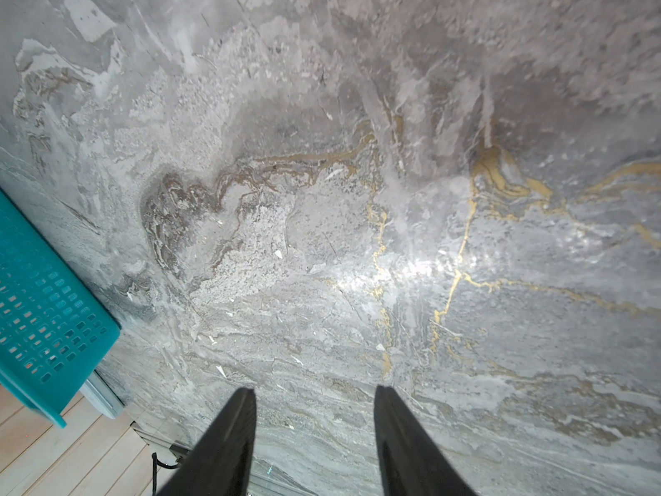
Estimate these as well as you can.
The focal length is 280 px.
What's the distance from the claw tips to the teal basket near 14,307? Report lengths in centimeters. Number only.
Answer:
38.7
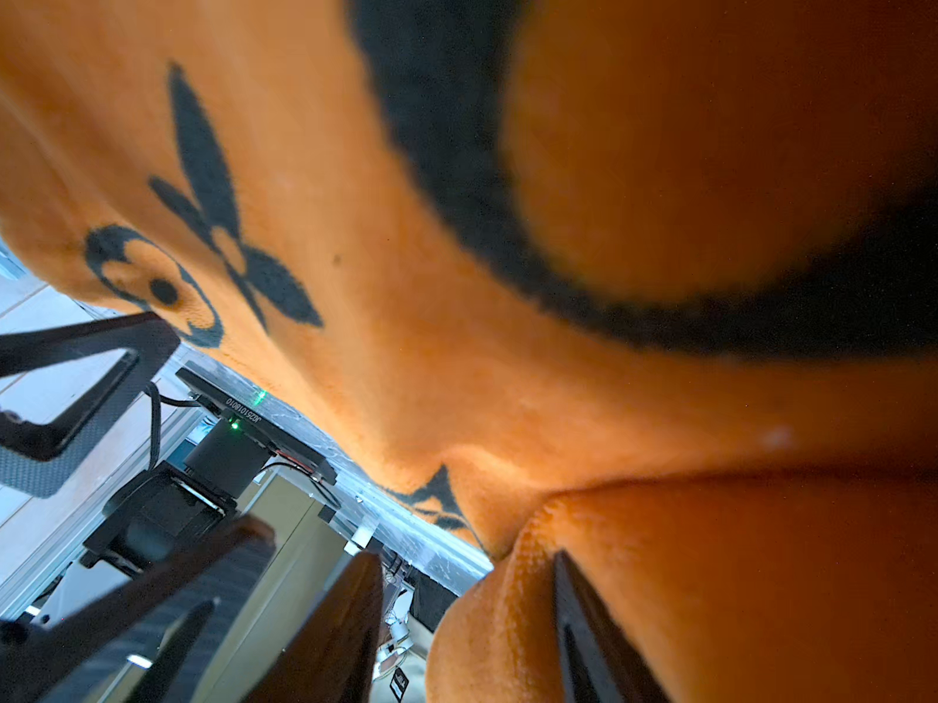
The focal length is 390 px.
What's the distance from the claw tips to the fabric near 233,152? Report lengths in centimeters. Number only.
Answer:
9.6
